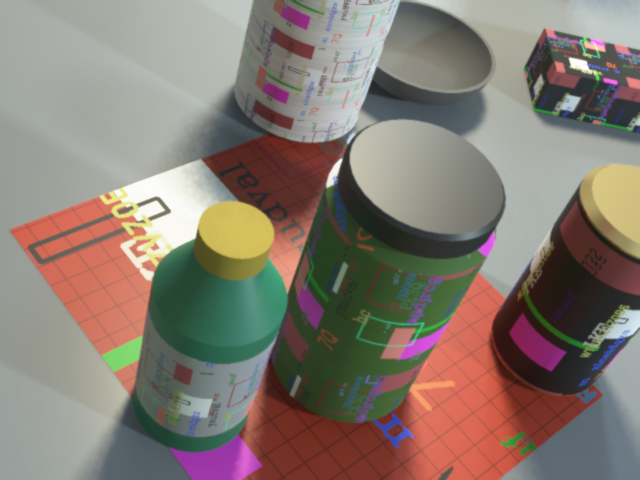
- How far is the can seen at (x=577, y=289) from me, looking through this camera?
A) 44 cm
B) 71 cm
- A
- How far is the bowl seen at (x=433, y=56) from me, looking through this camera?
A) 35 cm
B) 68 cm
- B
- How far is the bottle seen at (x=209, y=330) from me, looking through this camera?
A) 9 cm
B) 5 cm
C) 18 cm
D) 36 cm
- D
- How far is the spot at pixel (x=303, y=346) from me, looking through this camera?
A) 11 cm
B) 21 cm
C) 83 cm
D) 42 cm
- D
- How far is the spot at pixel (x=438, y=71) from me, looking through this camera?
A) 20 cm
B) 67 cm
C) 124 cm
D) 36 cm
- B
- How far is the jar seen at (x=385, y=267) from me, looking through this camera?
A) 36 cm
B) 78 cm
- A
